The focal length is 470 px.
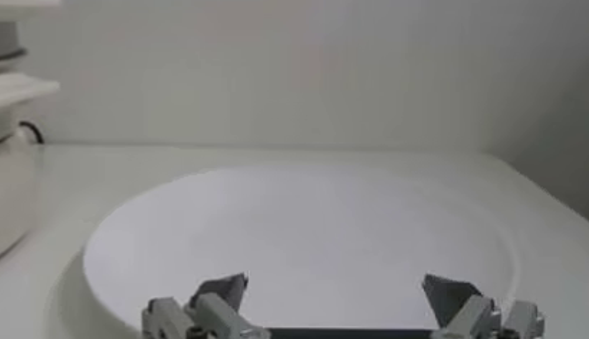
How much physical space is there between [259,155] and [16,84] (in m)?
0.343

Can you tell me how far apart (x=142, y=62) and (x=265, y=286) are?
16.34 inches

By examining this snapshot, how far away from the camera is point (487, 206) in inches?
19.58

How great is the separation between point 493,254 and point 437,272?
1.70 inches

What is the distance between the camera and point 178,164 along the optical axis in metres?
0.601

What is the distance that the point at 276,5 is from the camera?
611mm

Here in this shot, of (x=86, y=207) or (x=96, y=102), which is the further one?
(x=96, y=102)

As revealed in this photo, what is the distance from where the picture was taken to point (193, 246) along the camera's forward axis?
0.385 m

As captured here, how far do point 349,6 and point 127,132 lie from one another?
0.349 meters

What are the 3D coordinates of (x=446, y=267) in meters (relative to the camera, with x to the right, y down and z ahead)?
(0.115, 0.074, 0.350)

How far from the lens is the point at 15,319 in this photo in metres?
0.304

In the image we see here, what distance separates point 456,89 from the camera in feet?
2.124

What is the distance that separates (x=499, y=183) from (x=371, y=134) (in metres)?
0.187

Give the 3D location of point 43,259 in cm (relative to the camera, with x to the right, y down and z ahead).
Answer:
(-19.5, 7.0, 37.3)

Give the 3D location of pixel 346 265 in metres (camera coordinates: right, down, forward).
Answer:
(0.041, 0.074, 0.365)

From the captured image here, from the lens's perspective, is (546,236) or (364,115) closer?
(546,236)

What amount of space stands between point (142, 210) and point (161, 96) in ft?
0.950

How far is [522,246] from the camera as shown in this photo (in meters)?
0.408

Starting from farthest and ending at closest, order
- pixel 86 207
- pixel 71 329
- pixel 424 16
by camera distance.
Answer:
pixel 424 16 > pixel 86 207 > pixel 71 329

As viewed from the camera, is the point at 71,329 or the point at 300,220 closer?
the point at 71,329

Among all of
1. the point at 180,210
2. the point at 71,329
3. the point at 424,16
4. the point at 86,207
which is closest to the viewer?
the point at 71,329

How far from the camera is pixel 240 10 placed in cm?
61.3

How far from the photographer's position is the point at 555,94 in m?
0.650
